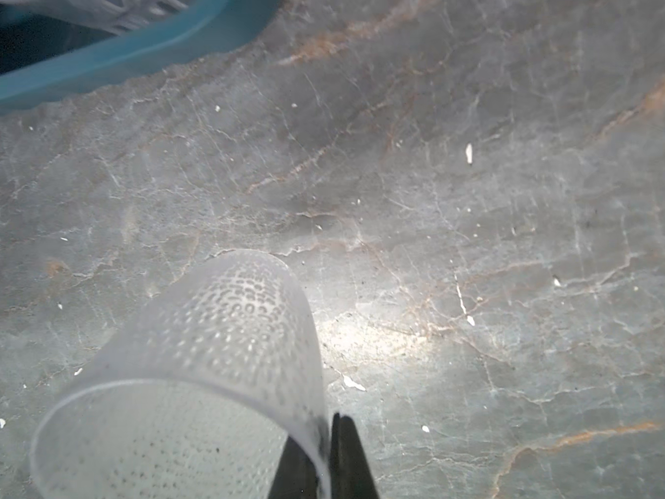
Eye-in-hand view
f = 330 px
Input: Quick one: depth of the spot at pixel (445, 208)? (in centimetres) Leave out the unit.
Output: 18.6
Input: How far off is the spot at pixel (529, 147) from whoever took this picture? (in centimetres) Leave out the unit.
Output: 17.2
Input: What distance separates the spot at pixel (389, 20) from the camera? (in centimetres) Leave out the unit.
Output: 16.7
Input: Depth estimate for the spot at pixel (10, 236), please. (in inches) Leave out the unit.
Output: 9.4
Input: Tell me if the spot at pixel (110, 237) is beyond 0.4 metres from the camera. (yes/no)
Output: No.
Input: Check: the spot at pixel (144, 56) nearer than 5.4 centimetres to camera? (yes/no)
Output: No.
